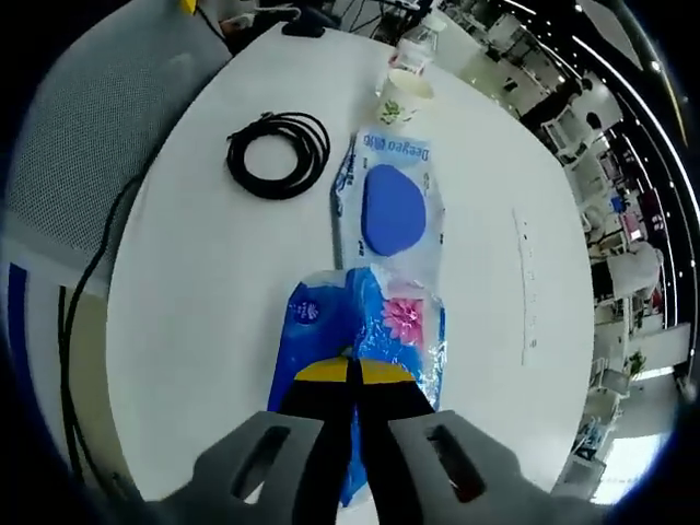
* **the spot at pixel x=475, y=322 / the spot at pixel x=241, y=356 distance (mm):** 271
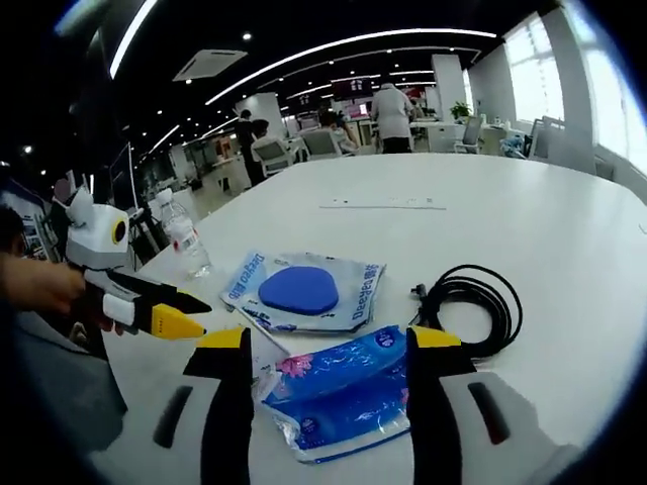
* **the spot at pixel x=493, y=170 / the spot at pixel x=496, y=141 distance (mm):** 2368
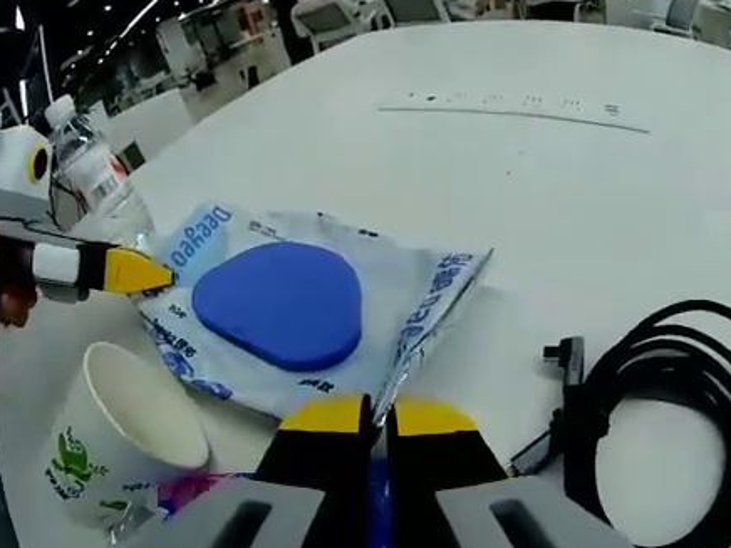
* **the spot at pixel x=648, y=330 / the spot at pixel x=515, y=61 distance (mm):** 458
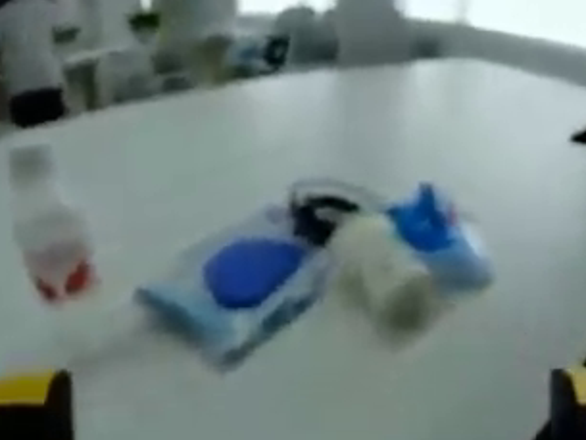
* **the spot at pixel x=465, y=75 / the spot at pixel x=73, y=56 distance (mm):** 2843
